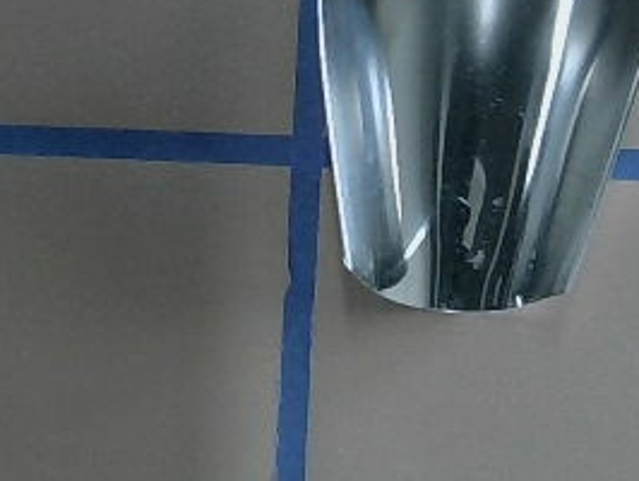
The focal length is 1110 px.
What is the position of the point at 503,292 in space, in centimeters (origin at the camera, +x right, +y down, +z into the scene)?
(5.6, 1.6, 34.4)

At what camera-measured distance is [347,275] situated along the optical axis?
36.5 centimetres

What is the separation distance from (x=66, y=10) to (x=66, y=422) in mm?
137

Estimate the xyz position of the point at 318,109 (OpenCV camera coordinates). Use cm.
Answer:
(0.0, -4.3, 36.5)

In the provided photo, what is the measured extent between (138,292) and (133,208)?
0.03 metres

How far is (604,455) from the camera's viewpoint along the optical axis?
0.36m

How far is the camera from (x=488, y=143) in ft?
1.10

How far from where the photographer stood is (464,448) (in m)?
0.36

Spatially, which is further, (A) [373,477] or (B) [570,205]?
(A) [373,477]

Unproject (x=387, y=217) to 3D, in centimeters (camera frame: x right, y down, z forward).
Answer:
(2.1, -0.7, 34.3)

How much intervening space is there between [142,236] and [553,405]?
5.71 inches

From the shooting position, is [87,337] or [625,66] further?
[87,337]

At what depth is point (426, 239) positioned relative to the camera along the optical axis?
0.34 metres

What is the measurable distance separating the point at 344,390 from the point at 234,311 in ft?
0.15

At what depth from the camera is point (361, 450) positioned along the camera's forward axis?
365 millimetres

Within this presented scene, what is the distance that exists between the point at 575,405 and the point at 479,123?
99 millimetres

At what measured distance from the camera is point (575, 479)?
1.192 ft

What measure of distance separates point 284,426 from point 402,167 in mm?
95

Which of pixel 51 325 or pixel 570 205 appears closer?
pixel 570 205

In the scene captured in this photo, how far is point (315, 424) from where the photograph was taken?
1.201 ft

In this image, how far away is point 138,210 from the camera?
1.203ft
